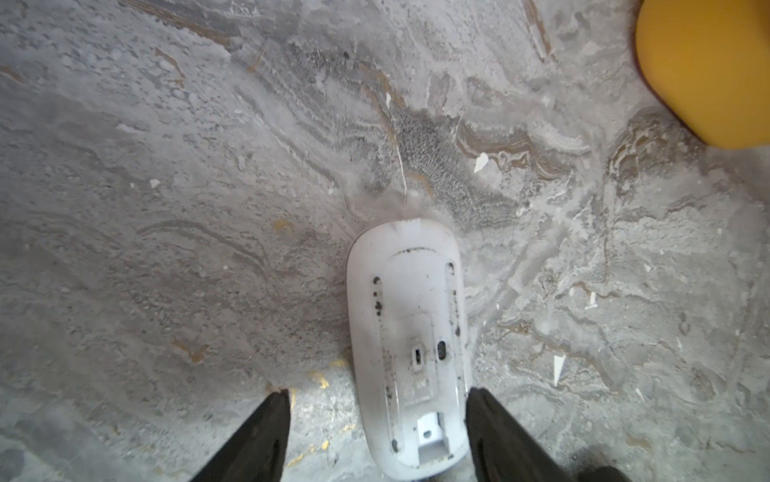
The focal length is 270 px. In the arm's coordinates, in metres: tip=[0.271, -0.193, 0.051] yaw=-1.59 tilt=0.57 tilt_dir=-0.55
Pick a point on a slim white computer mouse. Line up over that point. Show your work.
Slim white computer mouse: at (408, 333)
Where the gripper would land: (364, 376)
Offset right in the picture: about 0.017 m
Offset up in the picture: about 0.016 m
Picture right, in the arm's axes = (cos(yaw), sin(yaw)) = (cos(-1.59), sin(-1.59)) = (-0.019, -1.000)
Picture up, in the arm's axes = (-sin(yaw), cos(yaw)) = (1.000, -0.019)
Move = offset right * picture right + offset up * picture up = 0.017 * (-0.019, -1.000) + 0.016 * (1.000, -0.019) = (0.016, -0.017) m
Target = tip + move = (0.271, -0.193) + (0.016, -0.017) = (0.287, -0.210) m
Length of the move = sqrt(0.016^2 + (-0.017)^2) = 0.023 m
Lined up to begin with (within 0.02 m)? 0.023 >= 0.02, so no
